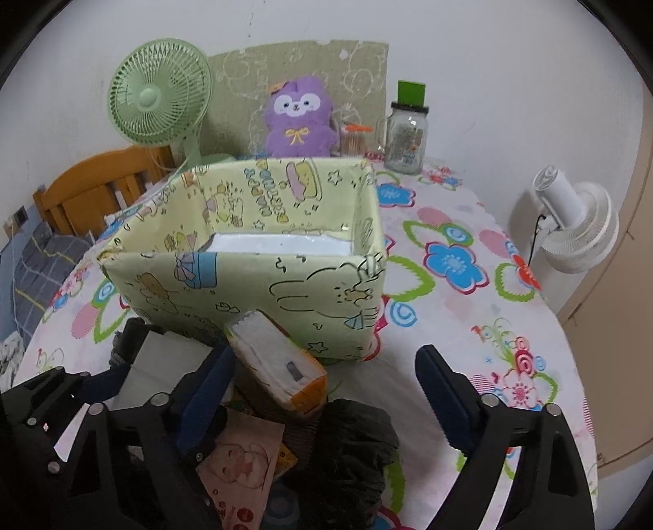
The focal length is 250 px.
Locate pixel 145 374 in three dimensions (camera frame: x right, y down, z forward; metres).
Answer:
(-0.116, 0.061, 0.123)

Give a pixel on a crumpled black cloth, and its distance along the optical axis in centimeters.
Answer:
(347, 444), 11.1 centimeters

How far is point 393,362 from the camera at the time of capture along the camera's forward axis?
0.587ft

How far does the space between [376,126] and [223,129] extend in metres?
0.370

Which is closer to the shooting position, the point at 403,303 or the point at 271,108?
the point at 403,303

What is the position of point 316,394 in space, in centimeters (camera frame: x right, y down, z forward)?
(-0.4, 5.4, 11.0)

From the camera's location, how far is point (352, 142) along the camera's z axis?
459 mm

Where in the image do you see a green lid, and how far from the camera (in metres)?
[412, 92], 0.331 metres

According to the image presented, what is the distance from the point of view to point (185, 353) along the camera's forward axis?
0.138 meters

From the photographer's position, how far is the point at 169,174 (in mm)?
522

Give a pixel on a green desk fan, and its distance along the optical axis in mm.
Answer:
(159, 94), 256 mm

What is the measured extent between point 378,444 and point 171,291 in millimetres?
147

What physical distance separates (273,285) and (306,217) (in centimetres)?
15.0

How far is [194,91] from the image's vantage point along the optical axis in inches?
11.22

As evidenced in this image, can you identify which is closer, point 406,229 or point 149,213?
point 149,213

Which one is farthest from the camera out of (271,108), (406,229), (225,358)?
(271,108)

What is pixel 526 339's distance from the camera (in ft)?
0.590

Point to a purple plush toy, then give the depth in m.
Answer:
(298, 118), 0.397 m

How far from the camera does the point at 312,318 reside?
141mm

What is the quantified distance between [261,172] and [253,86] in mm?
403

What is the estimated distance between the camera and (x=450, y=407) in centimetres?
6.9

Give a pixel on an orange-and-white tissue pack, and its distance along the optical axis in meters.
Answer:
[278,359], 0.110 meters
